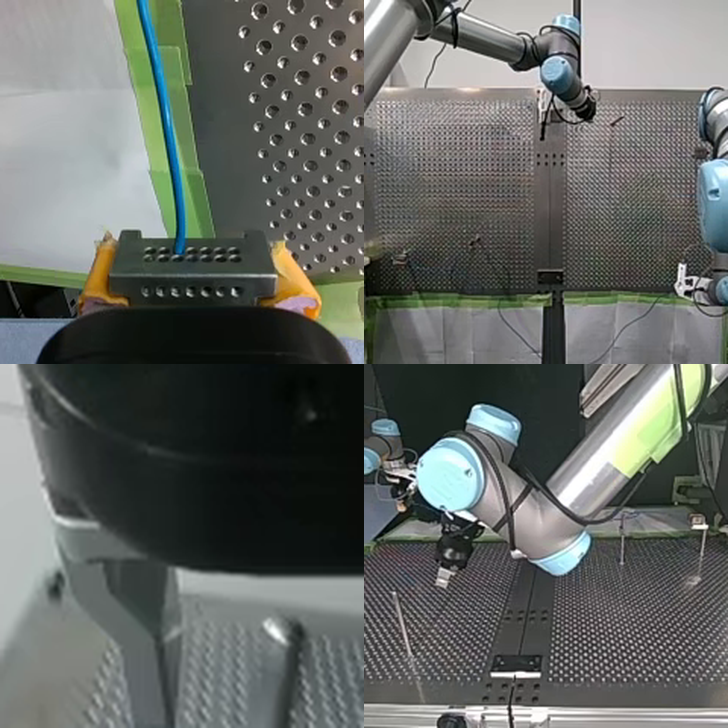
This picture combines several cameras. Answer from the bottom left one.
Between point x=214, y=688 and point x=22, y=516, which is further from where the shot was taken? point x=22, y=516
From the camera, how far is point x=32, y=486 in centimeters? 121.0 centimetres
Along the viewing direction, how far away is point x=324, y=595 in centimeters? 123.8 centimetres
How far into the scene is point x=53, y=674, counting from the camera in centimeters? 60.4 centimetres
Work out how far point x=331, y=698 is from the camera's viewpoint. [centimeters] 61.8 centimetres
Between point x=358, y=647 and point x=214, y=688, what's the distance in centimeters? 14.0 centimetres
